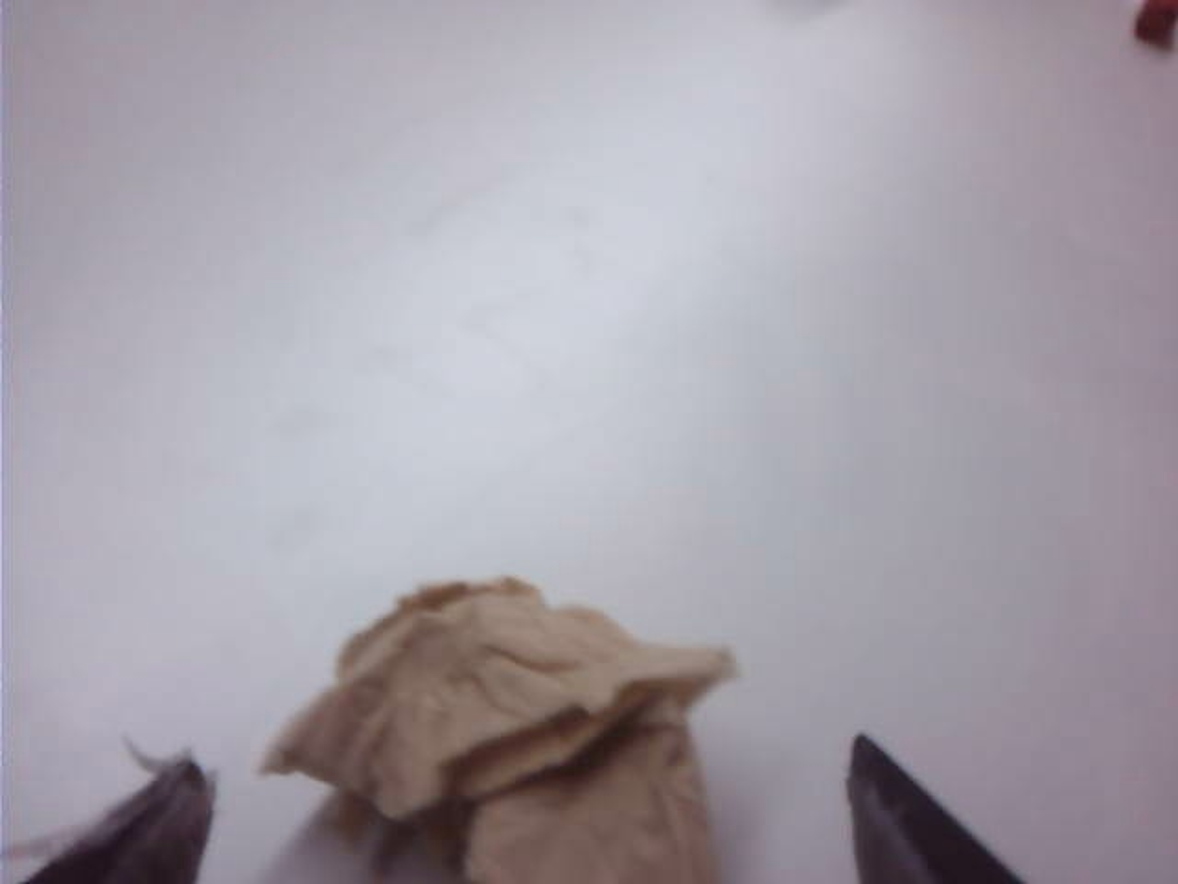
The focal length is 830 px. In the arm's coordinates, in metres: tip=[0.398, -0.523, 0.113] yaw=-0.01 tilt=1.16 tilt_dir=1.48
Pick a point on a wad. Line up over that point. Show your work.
Wad: at (516, 709)
Where the gripper would land: (501, 833)
Gap right in the image: about 0.001 m
Gap up in the image: about 0.015 m
Image right, in the arm's axes = (cos(yaw), sin(yaw)) = (cos(-0.01), sin(-0.01)) = (1.000, -0.010)
Image up, in the arm's axes = (-sin(yaw), cos(yaw)) = (0.010, 1.000)
Move = gap right * image right + gap up * image up = 0.001 * (1.000, -0.010) + 0.015 * (0.010, 1.000) = (0.001, 0.015) m
Target = tip + move = (0.398, -0.523) + (0.001, 0.015) = (0.399, -0.508) m
Length of the move = sqrt(0.001^2 + 0.015^2) = 0.015 m
Lined up before moving (within 0.02 m)? 0.015 < 0.02, so yes
